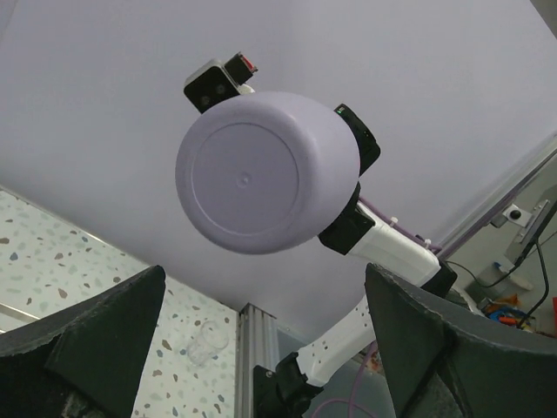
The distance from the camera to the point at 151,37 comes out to 635 mm.
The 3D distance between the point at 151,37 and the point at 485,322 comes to 722 mm.
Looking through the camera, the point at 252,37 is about 637 mm away.
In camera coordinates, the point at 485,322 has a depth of 82 mm.
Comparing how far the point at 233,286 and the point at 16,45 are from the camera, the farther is the point at 233,286.
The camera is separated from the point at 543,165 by 774 mm.
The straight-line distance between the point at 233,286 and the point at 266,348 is 180 mm.
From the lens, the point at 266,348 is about 841 mm away.
